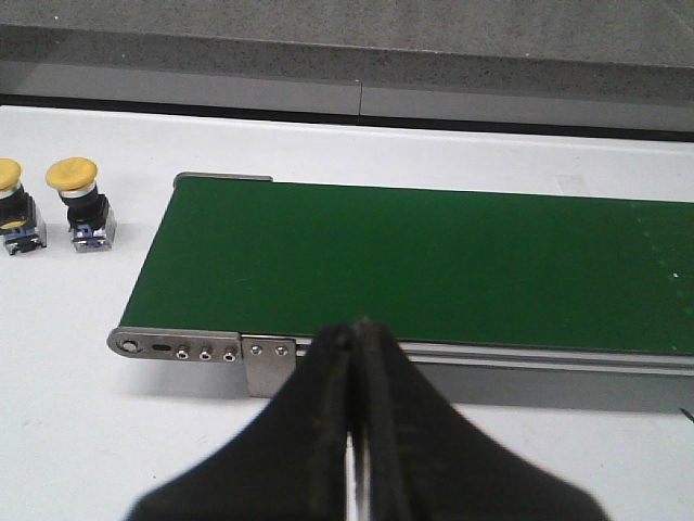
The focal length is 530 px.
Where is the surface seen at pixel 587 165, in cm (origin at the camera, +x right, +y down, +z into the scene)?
(26.3, -7.8, 58.8)

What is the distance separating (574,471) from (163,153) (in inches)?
18.57

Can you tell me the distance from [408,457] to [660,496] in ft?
1.168

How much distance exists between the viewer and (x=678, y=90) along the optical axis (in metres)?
0.574

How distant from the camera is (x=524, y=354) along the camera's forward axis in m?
0.333

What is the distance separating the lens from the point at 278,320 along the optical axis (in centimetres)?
33.6

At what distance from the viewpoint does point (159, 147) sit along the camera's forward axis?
575 mm

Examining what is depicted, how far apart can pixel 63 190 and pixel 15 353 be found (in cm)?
12.5

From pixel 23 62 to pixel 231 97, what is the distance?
224 mm

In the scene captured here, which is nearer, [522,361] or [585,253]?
[522,361]

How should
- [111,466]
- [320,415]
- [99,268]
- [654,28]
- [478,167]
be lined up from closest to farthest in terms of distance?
[320,415]
[111,466]
[99,268]
[478,167]
[654,28]

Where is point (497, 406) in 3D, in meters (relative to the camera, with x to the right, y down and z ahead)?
(0.105, 0.120, 0.377)

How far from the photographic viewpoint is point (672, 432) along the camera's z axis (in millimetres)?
369

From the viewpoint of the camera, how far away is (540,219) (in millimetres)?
416

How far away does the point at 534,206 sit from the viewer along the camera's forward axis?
16.77 inches

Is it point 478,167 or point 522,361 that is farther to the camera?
point 478,167

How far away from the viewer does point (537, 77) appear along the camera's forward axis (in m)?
0.570

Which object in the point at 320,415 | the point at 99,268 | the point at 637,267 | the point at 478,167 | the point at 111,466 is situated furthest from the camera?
the point at 478,167

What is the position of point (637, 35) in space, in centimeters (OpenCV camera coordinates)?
(32.5, -22.6, 60.3)

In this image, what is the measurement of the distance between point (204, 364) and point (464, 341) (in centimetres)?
18.9

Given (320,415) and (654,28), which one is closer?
(320,415)

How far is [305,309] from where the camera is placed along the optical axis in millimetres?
343

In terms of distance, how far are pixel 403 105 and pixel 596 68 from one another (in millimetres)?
203
